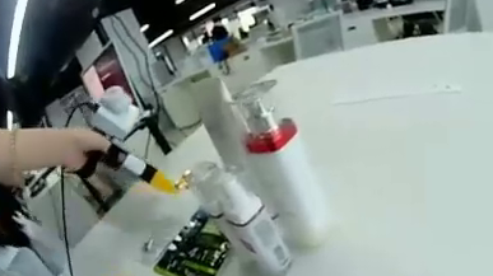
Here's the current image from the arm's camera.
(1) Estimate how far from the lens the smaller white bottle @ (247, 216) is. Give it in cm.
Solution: about 21.0 centimetres
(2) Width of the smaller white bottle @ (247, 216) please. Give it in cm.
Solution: about 3.4 centimetres
